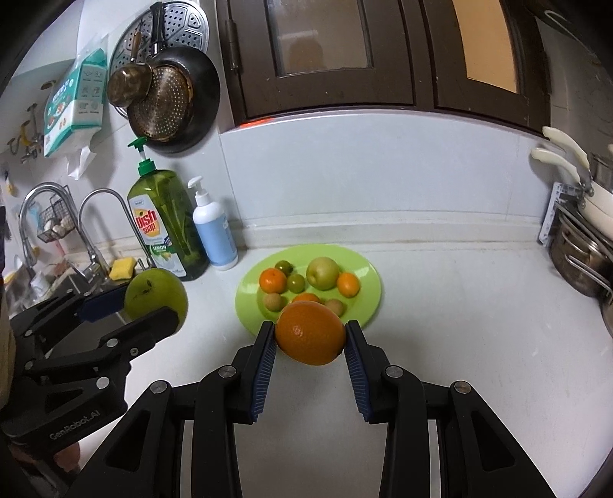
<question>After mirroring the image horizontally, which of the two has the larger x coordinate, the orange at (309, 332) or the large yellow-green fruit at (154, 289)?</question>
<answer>the large yellow-green fruit</answer>
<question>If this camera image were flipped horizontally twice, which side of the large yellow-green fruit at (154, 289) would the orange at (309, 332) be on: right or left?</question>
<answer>right</answer>
